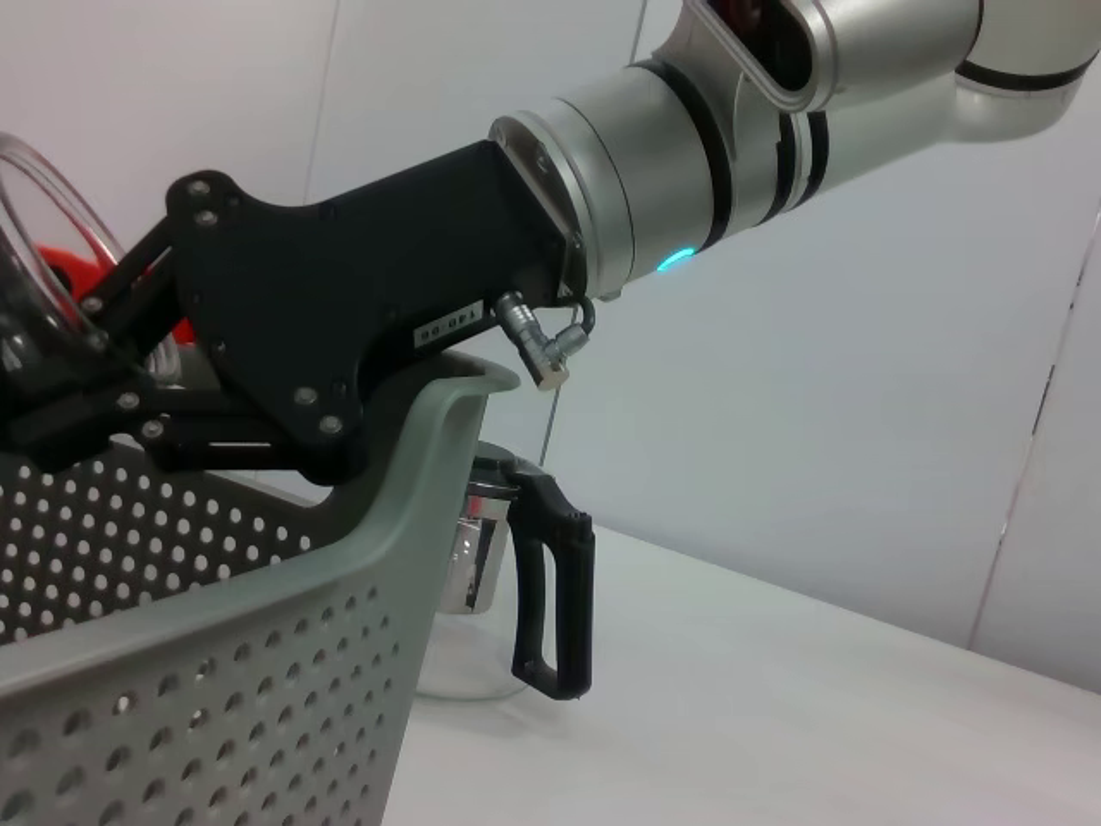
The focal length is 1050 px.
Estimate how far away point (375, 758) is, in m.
0.282
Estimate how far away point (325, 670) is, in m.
0.239
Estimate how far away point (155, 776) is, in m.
0.189
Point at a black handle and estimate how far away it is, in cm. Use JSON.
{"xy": [544, 520], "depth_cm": 50.3}
